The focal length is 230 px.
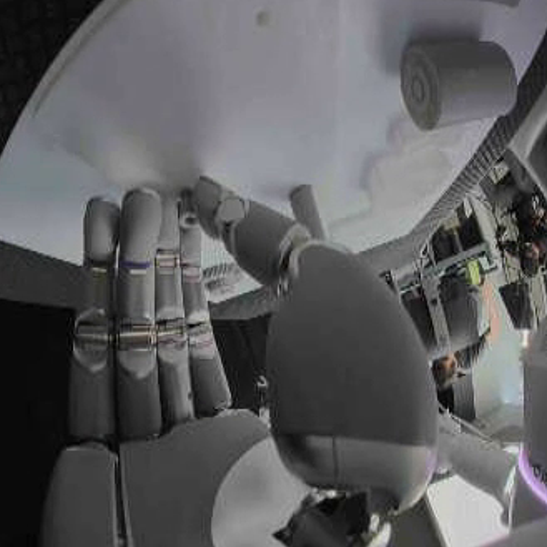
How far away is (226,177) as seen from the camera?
122 millimetres

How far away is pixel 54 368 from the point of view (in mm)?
196

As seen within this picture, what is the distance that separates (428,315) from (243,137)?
1.466m

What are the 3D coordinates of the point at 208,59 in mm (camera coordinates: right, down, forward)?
(-20, -61, 63)

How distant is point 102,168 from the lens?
8.0 cm

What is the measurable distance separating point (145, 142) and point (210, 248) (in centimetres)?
12.6

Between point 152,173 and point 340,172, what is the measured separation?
0.413 ft

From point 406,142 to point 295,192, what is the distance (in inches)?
3.57

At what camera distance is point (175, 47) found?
0.055 metres

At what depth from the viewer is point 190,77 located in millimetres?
66

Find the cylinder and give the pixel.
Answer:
(459, 83)

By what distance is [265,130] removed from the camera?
0.102 meters

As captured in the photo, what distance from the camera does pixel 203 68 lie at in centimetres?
6.6

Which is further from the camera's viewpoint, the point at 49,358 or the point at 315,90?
the point at 49,358

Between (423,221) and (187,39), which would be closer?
(187,39)

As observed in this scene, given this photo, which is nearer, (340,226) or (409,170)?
(409,170)

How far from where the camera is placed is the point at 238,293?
407 mm

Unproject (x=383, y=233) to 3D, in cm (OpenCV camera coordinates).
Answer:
(16.9, -4.9, 32.3)
